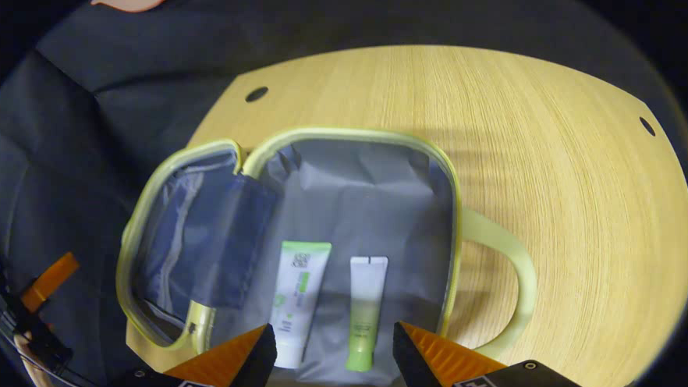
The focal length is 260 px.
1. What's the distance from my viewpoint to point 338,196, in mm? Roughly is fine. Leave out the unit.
287
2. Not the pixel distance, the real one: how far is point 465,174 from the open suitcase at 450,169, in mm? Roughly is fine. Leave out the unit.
96
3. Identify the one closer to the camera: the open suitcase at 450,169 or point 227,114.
open suitcase at 450,169
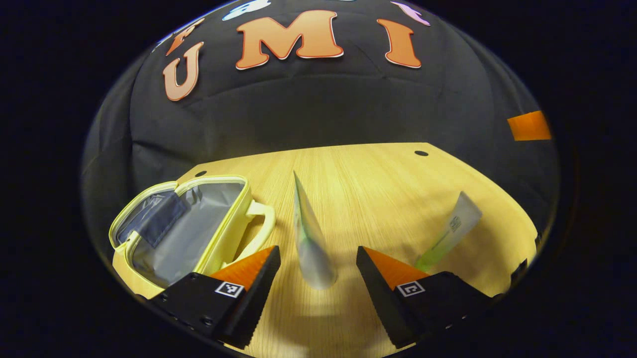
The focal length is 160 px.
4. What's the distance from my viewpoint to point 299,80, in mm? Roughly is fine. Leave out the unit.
462
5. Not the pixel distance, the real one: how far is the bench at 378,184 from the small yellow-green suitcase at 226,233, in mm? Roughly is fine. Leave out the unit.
318
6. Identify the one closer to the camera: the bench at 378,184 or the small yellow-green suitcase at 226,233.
small yellow-green suitcase
